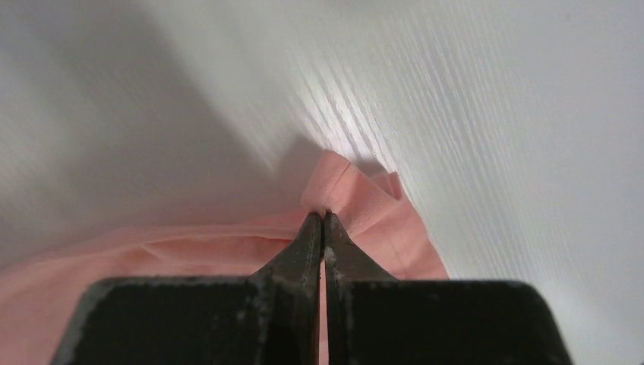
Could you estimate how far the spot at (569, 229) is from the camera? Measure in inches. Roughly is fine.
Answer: 9 in
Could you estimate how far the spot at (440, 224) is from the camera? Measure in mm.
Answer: 206 mm
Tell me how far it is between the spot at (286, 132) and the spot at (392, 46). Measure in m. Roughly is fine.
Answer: 0.07 m
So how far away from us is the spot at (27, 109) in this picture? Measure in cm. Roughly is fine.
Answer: 14 cm
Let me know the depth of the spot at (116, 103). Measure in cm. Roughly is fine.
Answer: 15 cm
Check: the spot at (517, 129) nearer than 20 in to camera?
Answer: yes
